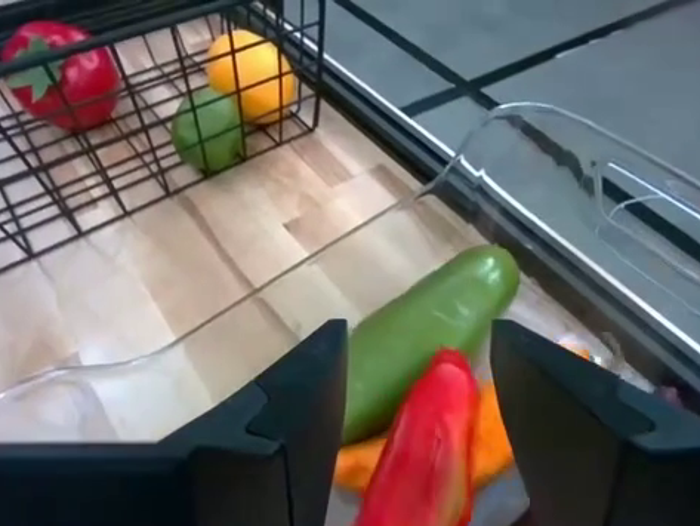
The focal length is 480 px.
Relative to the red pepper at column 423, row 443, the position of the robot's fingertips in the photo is higher.
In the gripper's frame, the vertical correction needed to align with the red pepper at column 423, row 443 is 68 millimetres down.
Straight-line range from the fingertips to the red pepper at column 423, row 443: 81 millimetres.
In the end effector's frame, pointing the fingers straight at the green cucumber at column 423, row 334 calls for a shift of 6 millimetres right and 48 millimetres down.
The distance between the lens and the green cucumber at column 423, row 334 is 211 millimetres.
